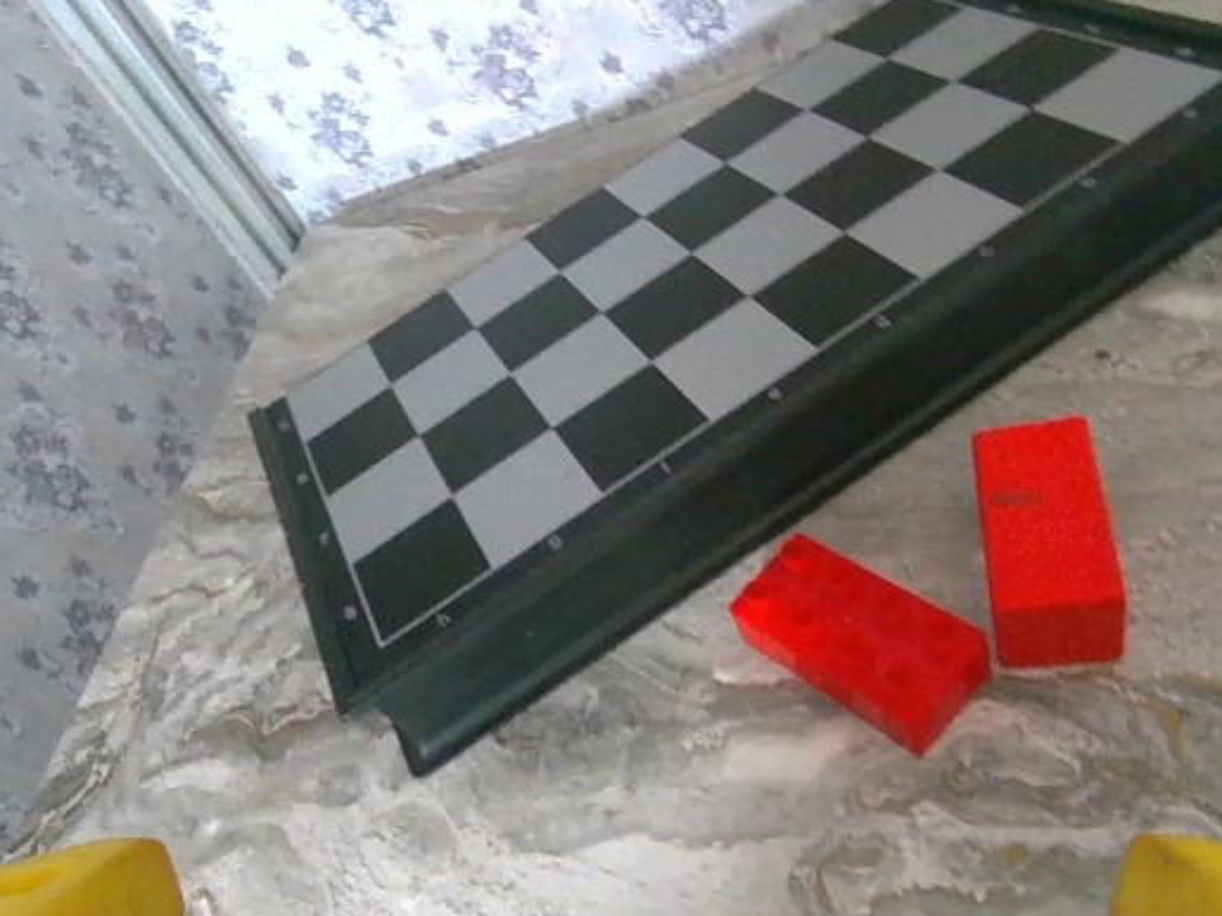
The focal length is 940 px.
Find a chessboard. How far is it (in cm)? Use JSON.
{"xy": [784, 281], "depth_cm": 31.0}
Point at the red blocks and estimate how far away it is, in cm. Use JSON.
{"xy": [886, 653], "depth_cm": 23.8}
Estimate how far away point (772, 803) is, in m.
0.245
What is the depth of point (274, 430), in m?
0.373
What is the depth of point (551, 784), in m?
0.274
